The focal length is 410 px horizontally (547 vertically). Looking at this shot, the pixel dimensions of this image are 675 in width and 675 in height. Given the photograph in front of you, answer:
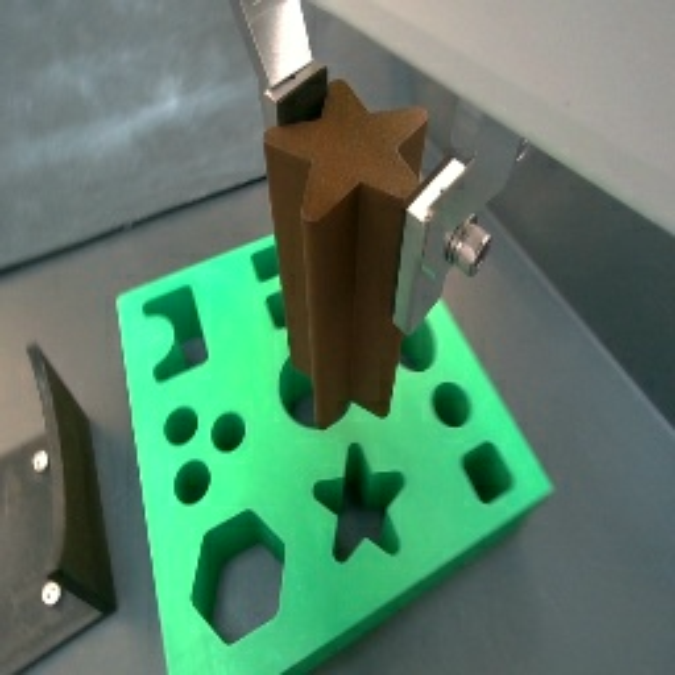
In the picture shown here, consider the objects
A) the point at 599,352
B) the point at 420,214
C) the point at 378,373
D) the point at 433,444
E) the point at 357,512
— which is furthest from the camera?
the point at 599,352

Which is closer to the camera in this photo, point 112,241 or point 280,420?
point 280,420

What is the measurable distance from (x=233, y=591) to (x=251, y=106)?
14.33 inches

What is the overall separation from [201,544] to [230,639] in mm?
57

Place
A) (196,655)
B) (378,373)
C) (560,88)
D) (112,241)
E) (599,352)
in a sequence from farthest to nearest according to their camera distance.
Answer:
(112,241) → (599,352) → (196,655) → (378,373) → (560,88)

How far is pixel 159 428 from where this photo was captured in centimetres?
26.6

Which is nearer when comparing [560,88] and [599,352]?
[560,88]

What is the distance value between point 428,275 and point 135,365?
0.237 meters

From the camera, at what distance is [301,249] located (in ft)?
0.494

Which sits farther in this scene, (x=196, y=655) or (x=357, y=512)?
(x=357, y=512)

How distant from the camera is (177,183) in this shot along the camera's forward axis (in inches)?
17.01

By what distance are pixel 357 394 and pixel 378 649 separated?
5.67 inches

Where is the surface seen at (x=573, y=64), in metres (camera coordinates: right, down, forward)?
(0.037, -0.031, 0.062)

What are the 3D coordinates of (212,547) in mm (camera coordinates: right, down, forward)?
(-72, 96, 249)

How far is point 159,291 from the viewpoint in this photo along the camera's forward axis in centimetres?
31.9

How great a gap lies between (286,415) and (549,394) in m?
0.222

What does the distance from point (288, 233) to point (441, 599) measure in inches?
8.41

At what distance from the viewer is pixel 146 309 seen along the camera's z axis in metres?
0.318

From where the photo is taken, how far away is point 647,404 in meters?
0.335

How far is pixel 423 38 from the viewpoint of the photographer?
0.078 metres

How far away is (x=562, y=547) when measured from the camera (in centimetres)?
28.2

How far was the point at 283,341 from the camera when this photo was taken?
29.9 cm

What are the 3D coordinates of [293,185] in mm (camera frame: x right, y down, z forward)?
(-12, -38, 137)
